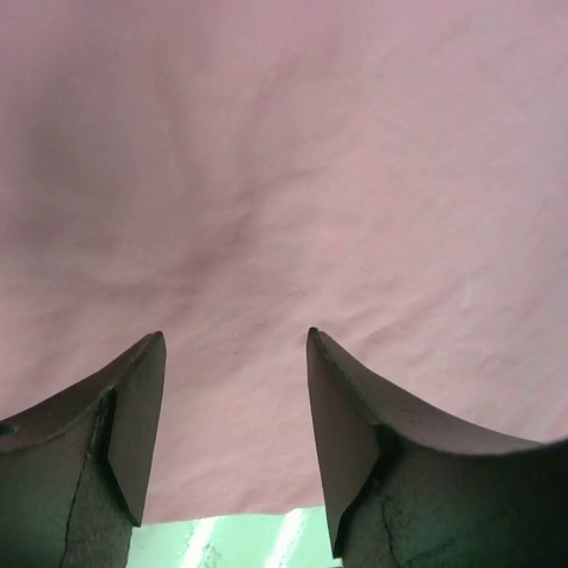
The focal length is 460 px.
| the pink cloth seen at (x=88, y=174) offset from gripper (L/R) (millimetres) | 54 to the left |
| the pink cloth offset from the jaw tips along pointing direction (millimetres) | 62 |
